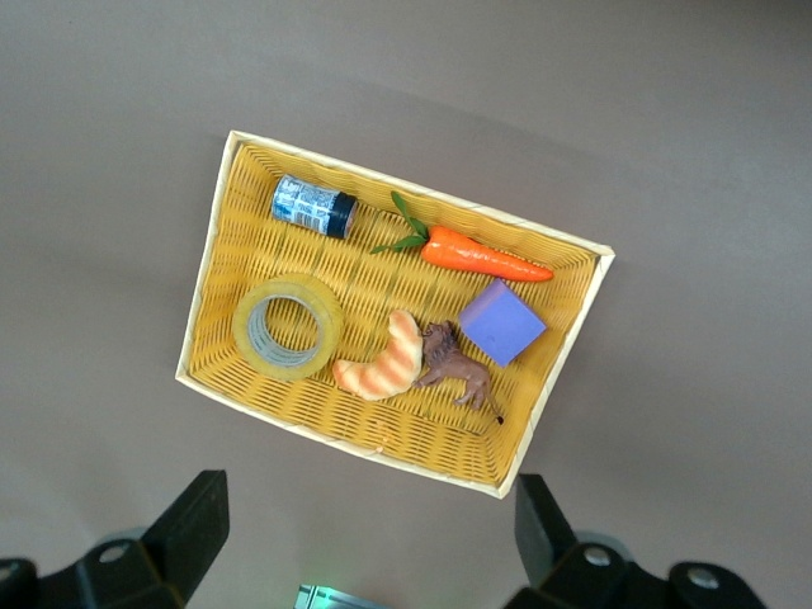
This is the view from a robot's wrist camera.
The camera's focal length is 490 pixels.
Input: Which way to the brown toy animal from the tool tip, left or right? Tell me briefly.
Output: Right, that's it.
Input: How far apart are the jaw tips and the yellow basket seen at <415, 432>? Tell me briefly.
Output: Around 41.8 centimeters, I'd say.
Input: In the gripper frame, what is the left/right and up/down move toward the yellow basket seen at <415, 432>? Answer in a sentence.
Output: It's 2.2 centimeters right and 13.3 centimeters down.
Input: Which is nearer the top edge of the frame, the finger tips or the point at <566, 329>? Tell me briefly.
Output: The point at <566, 329> is nearer the top of the frame than the finger tips.
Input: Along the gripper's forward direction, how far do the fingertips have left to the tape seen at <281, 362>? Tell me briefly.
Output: 38.1 centimeters in the pointing direction.
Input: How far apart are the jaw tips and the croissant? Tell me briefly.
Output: Around 38.7 centimeters, I'd say.
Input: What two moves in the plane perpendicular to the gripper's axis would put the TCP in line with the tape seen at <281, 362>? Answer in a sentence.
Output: Move 12.8 centimeters left and 4.7 centimeters down.
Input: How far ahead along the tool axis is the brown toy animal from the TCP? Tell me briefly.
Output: 37.7 centimeters more.
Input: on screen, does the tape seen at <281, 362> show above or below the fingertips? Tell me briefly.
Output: The tape seen at <281, 362> appears above the fingertips in the 2D image.
